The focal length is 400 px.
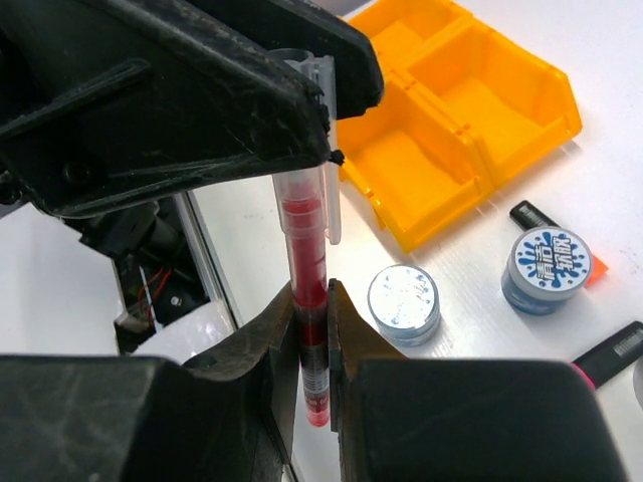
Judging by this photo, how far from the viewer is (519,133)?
0.467 meters

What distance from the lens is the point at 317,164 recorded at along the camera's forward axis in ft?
0.237

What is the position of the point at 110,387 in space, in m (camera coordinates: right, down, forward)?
(-0.018, 0.012, 0.032)

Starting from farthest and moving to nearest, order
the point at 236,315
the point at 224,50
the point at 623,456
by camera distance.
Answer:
the point at 236,315, the point at 623,456, the point at 224,50

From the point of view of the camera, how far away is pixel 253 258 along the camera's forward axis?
49.2 cm

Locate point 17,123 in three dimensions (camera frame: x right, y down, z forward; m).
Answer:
(-0.074, -0.027, 0.092)

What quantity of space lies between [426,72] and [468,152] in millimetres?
142

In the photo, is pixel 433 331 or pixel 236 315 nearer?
pixel 433 331

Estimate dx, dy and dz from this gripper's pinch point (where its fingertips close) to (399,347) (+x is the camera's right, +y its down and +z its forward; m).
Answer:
(0.076, 0.093, 0.253)

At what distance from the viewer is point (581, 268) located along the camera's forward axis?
1.066ft

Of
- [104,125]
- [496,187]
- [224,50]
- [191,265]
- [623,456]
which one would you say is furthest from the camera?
[191,265]

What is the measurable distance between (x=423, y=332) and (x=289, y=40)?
0.322 m

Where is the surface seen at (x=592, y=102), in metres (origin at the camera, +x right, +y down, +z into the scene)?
(0.311, -0.161, 0.463)

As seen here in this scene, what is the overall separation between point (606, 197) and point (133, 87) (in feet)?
1.545

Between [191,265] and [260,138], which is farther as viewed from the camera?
[191,265]

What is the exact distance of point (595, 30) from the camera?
0.506 m

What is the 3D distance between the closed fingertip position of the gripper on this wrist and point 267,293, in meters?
0.328

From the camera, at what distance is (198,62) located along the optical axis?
0.220 ft

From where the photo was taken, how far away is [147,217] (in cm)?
43.4

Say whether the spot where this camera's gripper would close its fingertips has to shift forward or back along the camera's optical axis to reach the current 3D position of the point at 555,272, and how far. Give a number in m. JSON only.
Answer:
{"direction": "forward", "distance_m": 0.180}

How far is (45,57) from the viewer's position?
8.8 cm

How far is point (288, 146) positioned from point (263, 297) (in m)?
0.411

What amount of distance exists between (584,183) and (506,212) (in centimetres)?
8.8

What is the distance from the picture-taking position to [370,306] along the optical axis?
357mm

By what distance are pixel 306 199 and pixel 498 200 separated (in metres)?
0.402

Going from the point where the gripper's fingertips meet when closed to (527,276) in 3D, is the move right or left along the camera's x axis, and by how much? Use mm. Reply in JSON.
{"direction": "right", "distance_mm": 174}
